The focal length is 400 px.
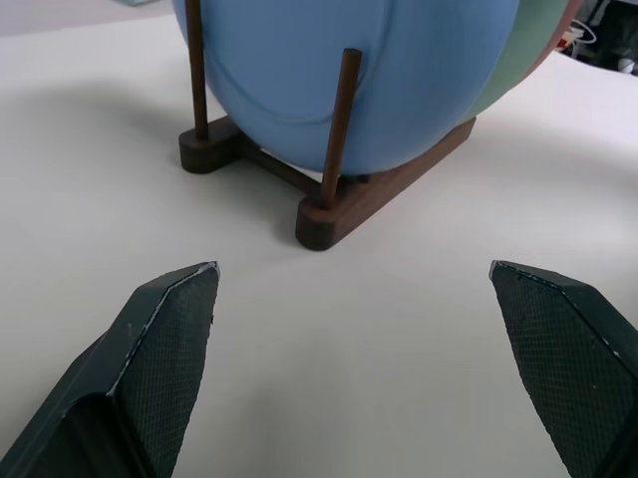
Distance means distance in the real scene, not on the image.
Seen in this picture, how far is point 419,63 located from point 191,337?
118 mm

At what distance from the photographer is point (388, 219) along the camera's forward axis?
234 millimetres

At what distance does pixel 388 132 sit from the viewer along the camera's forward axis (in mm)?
162

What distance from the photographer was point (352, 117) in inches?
6.32

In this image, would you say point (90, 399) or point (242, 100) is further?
point (242, 100)

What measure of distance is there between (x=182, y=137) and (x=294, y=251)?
10.1 centimetres

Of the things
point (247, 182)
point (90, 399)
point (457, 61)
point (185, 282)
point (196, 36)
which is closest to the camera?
point (90, 399)

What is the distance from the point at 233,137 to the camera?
0.240 meters

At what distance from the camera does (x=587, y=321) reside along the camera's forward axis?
0.067 metres

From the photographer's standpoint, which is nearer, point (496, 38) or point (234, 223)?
point (496, 38)

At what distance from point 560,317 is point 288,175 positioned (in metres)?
0.174

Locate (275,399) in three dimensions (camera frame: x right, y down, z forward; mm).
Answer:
(-14, 54, 130)

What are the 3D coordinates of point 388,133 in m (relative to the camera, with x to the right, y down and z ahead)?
(0.029, -0.044, 0.162)

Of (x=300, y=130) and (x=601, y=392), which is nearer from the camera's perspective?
(x=601, y=392)

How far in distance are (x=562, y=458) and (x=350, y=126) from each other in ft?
0.432

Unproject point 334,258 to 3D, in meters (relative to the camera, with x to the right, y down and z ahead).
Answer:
(0.008, 0.010, 0.203)

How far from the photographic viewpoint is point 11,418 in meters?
0.123

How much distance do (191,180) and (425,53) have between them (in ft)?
0.505

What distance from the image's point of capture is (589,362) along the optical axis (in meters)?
0.066

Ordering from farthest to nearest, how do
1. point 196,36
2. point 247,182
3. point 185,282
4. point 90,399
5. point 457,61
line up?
point 247,182, point 196,36, point 457,61, point 185,282, point 90,399

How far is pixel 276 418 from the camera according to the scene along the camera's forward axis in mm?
125

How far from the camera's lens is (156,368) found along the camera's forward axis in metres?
0.066
